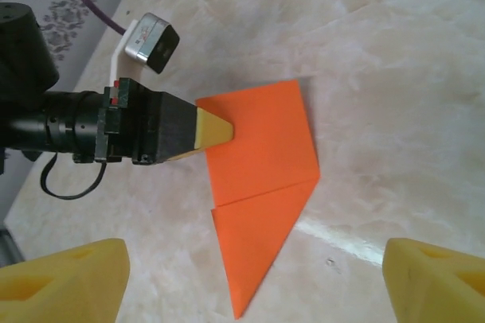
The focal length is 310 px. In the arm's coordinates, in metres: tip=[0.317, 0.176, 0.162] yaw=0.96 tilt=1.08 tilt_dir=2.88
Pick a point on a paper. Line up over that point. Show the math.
Paper: at (264, 173)
Spot straight below the gripper: (381, 285)
Error right in the image ≈ -0.073 m
Error up in the image ≈ 0.088 m
Image right, in the arm's axes = (cos(yaw), sin(yaw)) = (cos(0.96), sin(0.96)) = (0.574, 0.819)
Image up, in the arm's axes = (-sin(yaw), cos(yaw)) = (-0.819, 0.574)
Move = error right * image right + error up * image up = -0.073 * (0.574, 0.819) + 0.088 * (-0.819, 0.574) = (-0.114, -0.009) m
New position = tip + move = (0.317, 0.176) + (-0.114, -0.009) = (0.203, 0.167) m
Distance to move = sqrt((-0.114)^2 + (-0.009)^2) = 0.114 m
Lined up to begin with (within 0.02 m)? 0.114 >= 0.02, so no
